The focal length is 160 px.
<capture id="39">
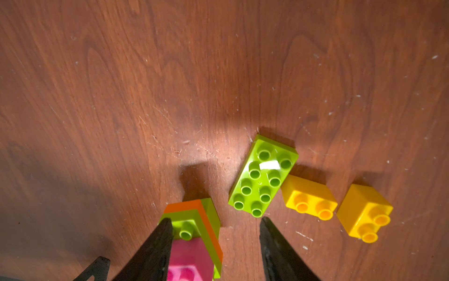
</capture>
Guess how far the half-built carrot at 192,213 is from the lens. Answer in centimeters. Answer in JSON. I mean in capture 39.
{"value_cm": 12}
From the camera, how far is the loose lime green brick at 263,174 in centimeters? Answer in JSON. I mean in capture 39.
{"value_cm": 12}
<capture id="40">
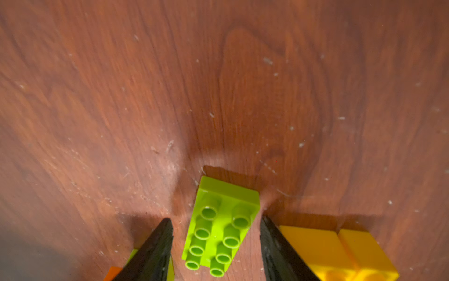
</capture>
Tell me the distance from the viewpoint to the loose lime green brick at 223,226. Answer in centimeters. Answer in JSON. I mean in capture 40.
{"value_cm": 8}
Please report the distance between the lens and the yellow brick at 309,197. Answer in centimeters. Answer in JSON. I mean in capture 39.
{"value_cm": 11}
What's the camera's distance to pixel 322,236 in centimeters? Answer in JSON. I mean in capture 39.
{"value_cm": 15}
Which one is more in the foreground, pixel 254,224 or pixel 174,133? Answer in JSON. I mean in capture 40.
{"value": "pixel 174,133"}
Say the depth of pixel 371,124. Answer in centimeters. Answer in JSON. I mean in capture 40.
{"value_cm": 6}
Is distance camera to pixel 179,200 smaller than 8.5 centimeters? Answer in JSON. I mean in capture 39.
{"value": false}
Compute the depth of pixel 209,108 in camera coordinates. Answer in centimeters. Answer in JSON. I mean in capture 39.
{"value_cm": 12}
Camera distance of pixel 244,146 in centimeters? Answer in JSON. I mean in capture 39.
{"value_cm": 13}
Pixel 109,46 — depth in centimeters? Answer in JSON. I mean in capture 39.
{"value_cm": 11}
